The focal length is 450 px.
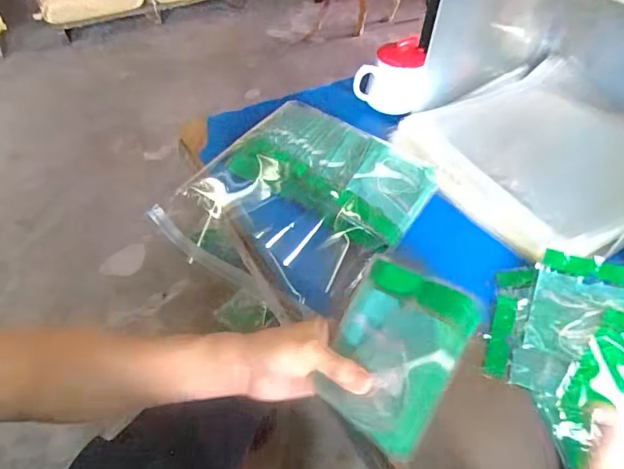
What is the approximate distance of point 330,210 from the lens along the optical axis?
583 millimetres

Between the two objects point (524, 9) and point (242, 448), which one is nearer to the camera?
point (242, 448)

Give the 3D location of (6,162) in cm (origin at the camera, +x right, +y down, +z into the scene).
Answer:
(-126.9, -30.1, 184.4)

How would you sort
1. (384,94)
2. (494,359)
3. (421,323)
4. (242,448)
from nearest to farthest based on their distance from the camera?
(421,323), (494,359), (242,448), (384,94)

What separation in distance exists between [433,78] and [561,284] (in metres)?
0.39

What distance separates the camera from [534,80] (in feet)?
2.67

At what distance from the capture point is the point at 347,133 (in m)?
0.65

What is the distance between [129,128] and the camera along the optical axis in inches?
75.93

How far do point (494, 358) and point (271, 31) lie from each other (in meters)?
2.56

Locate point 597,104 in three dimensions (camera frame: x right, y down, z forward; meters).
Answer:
(0.472, -0.216, 0.763)

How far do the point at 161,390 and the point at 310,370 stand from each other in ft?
0.47

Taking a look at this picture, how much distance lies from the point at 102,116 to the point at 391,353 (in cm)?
201.2

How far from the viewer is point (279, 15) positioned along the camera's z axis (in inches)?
102.84

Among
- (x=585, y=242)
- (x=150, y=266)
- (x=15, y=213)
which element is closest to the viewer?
(x=585, y=242)

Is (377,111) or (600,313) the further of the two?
(377,111)

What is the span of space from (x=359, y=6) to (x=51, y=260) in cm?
201.2

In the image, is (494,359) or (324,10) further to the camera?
(324,10)

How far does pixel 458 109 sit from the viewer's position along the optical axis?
769mm

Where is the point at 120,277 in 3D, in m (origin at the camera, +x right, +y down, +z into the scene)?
(-0.632, 0.141, 1.471)

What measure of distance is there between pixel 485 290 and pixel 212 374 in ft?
1.12

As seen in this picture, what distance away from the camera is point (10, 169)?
181.4cm

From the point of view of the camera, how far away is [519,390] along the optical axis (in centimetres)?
47.2

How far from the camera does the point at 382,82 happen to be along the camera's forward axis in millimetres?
758
